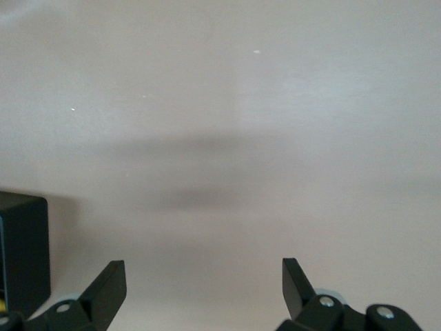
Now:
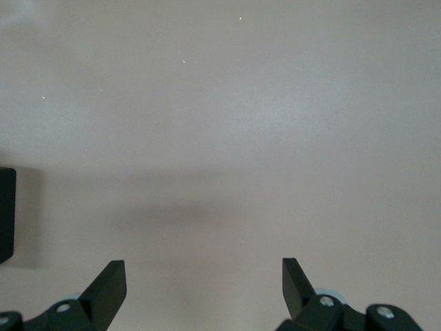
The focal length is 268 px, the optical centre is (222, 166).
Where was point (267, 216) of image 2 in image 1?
[371, 268]
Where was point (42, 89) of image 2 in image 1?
[70, 99]
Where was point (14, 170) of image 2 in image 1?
[44, 200]
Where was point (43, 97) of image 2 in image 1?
[73, 109]
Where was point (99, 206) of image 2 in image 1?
[146, 245]
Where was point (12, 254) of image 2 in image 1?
[49, 294]
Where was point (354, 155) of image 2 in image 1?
out of view
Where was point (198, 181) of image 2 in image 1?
[275, 218]
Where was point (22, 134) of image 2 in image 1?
[51, 156]
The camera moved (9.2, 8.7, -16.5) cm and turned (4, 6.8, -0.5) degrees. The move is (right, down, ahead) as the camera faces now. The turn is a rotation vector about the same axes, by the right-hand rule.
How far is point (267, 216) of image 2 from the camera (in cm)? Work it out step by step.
Match in image 1: (371, 268)
Lens distortion: small
With the camera's turn undone = (371, 268) rotated by (-4, -6.8, 0.5) degrees = (334, 285)
Parallax in y = 285 - 216 = 69 px
Pixels from centre = 285 - 166 = 119 px
Depth = (focal length * move down - pixels from centre * move ahead) / parallax = (268 * 8.7 - 119 * (-16.5)) / 69 = (2331.6 - (-1963.5)) / 69 = 4295.1 / 69 = 62.2 cm
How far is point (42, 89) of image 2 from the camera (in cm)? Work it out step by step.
Match in image 1: (70, 99)
Lens distortion: small
With the camera's turn undone = (70, 99) rotated by (-4, -6.8, 0.5) degrees = (28, 113)
Parallax in y = 113 - 89 = 24 px
Pixels from centre = 113 - 166 = -53 px
Depth = (focal length * move down - pixels from centre * move ahead) / parallax = (268 * 8.7 - (-53) * (-16.5)) / 24 = (2331.6 - 874.5) / 24 = 1457.1 / 24 = 60.7 cm
